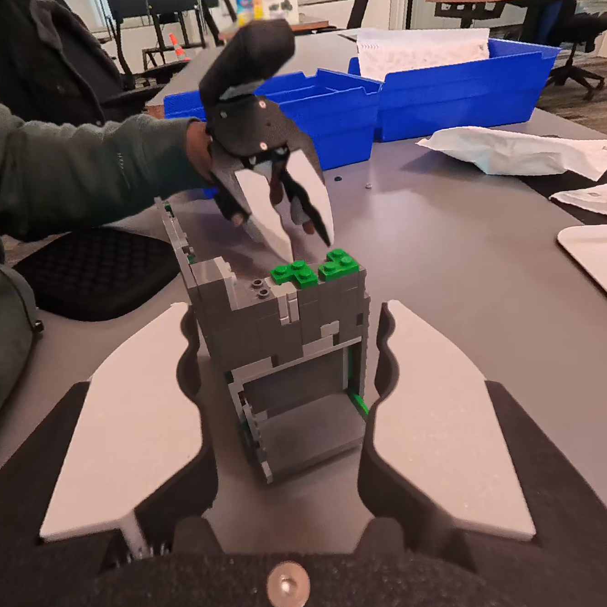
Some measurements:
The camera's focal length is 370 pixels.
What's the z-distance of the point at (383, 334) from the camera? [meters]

0.121m

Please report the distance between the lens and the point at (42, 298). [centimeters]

34.1cm

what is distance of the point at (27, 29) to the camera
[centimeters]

106.7cm

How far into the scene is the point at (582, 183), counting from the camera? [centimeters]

47.4cm

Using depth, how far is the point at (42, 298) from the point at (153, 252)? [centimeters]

11.1cm

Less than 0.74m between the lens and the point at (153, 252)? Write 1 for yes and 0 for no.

1

